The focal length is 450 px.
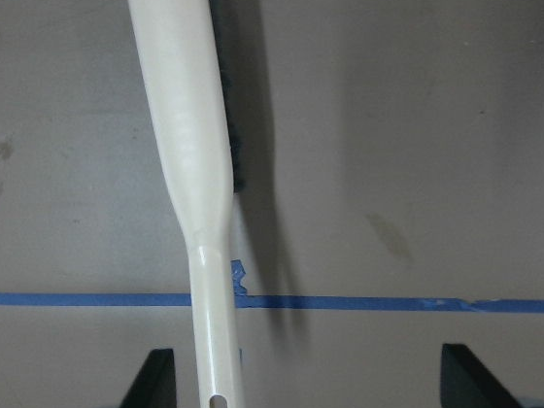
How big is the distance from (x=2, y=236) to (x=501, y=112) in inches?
14.92

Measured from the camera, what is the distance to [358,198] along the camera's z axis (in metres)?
0.33

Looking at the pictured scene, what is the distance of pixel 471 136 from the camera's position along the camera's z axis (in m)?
0.31

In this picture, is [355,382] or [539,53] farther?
[355,382]

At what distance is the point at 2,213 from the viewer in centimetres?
34.6

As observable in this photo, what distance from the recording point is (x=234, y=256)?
347mm

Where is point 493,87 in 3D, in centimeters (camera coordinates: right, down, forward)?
(14.7, -7.7, 29.9)

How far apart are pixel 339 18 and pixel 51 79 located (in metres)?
0.20

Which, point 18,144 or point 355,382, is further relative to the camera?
point 355,382

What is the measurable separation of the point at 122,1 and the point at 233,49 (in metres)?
0.08

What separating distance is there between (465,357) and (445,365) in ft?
0.04

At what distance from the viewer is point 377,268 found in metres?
0.34

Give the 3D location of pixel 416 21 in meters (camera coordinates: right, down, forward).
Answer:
(0.093, -0.118, 0.289)

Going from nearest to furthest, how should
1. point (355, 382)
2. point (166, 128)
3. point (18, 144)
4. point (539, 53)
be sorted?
point (166, 128), point (539, 53), point (18, 144), point (355, 382)

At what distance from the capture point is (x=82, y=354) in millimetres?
384

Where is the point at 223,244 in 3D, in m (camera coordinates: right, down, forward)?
(-0.028, 0.023, 0.259)

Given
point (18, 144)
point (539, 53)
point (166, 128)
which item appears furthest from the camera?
point (18, 144)

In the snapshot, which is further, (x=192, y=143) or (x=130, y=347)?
(x=130, y=347)

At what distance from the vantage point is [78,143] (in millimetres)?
325

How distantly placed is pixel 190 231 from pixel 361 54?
16.1 centimetres

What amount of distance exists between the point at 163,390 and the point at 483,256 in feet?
0.91

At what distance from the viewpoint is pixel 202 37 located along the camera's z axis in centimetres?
24.8

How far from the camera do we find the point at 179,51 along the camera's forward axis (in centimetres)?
24.3
